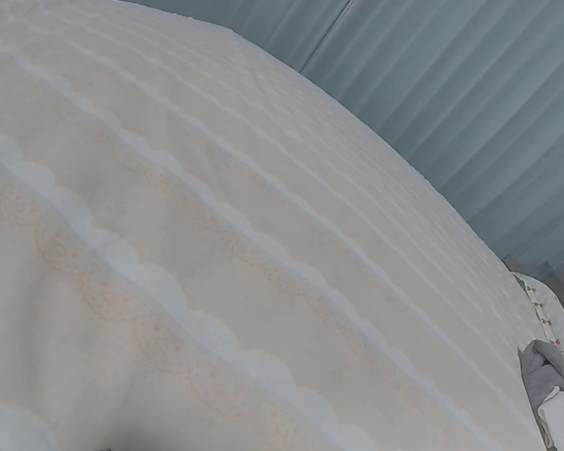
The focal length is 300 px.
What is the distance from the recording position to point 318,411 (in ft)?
0.381

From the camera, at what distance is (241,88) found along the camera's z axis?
42.9 cm

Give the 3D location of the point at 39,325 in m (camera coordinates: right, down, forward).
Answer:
(-0.080, 0.028, 0.077)

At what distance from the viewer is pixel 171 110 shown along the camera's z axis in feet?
0.820

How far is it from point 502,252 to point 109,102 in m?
1.704

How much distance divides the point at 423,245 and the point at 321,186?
7.57 inches

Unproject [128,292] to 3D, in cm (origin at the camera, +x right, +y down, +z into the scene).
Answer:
(-6.0, 2.4, 10.7)

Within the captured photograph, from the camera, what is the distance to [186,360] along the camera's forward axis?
3.93 inches

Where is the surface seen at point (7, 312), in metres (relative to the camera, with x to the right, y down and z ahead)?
(-0.090, 0.023, 0.073)

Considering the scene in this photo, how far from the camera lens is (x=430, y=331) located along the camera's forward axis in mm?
238

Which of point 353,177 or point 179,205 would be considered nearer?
point 179,205

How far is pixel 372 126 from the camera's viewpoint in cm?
133.5

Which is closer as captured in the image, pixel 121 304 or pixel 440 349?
pixel 121 304

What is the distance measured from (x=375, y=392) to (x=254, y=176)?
17.5 centimetres

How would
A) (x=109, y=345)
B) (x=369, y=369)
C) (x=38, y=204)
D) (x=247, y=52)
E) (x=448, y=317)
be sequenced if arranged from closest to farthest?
(x=109, y=345), (x=38, y=204), (x=369, y=369), (x=448, y=317), (x=247, y=52)

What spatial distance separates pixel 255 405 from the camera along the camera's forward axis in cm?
10.2

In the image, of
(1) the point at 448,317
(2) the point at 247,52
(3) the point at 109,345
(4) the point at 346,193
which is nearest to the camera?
(3) the point at 109,345

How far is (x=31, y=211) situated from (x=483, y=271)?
2.498 ft

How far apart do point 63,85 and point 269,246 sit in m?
0.196

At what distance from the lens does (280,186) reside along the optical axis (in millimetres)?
253

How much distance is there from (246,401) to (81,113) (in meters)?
0.203

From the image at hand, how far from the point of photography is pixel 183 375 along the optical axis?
0.311 feet

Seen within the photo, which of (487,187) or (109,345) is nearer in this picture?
(109,345)
